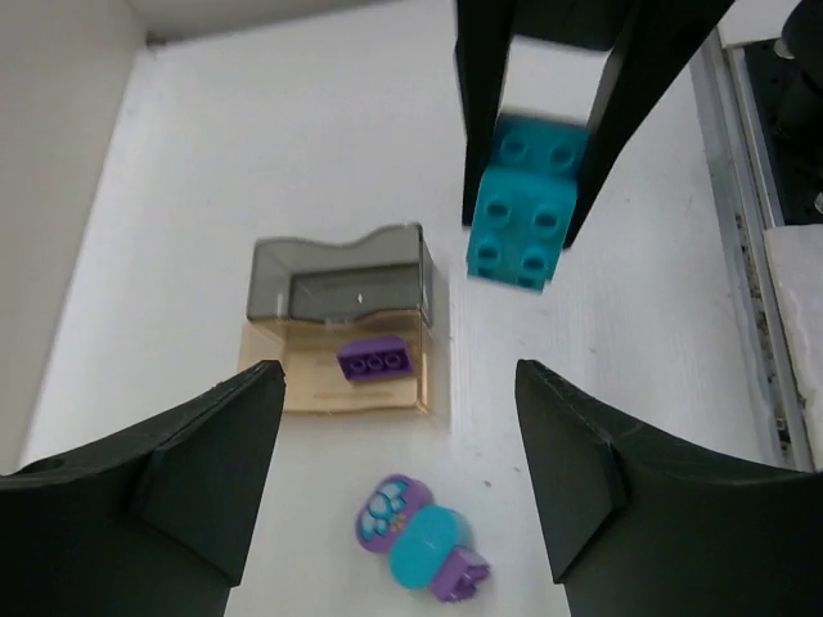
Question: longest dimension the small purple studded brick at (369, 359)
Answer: I make the small purple studded brick at (369, 359) about 6.3 centimetres.

